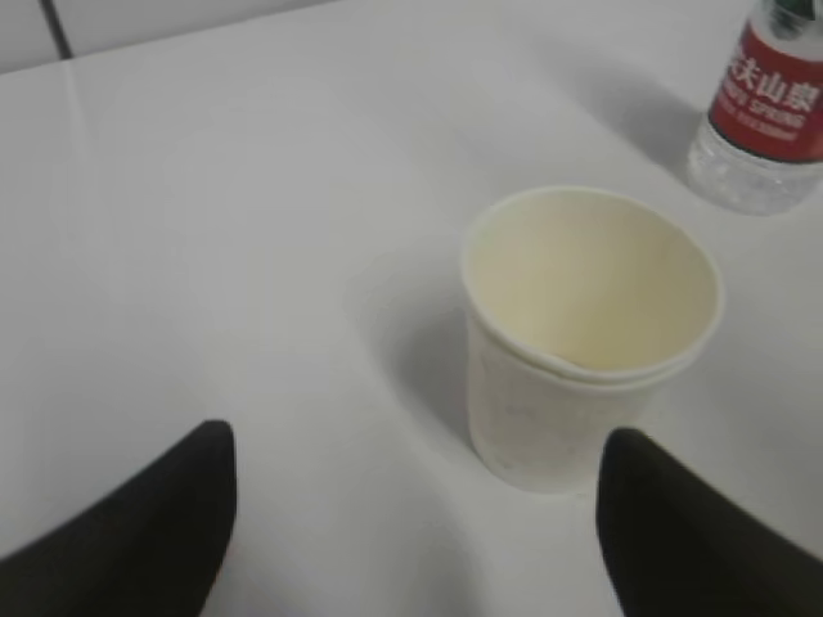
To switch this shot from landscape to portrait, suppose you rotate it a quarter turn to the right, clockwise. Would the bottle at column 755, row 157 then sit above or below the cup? Below.
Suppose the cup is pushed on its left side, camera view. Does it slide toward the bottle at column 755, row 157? Yes.
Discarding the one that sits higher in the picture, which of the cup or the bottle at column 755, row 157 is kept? The cup.
